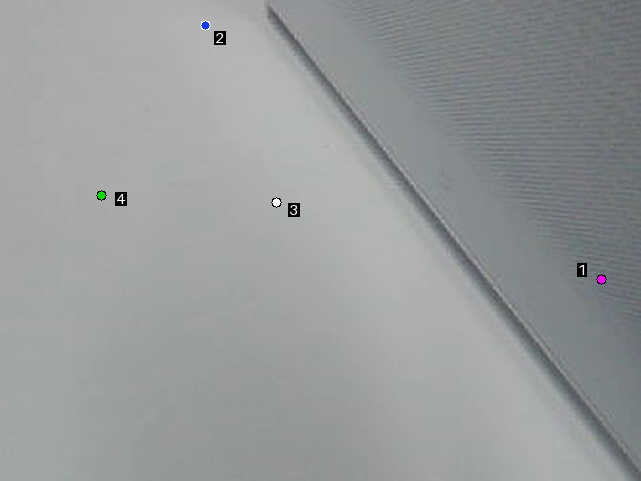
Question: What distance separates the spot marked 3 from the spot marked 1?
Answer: 6.6 in

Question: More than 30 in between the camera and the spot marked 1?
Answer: no

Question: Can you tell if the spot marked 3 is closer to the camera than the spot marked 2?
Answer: yes

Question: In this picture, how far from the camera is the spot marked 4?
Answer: 18.1 in

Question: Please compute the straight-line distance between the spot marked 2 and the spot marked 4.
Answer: 5.2 in

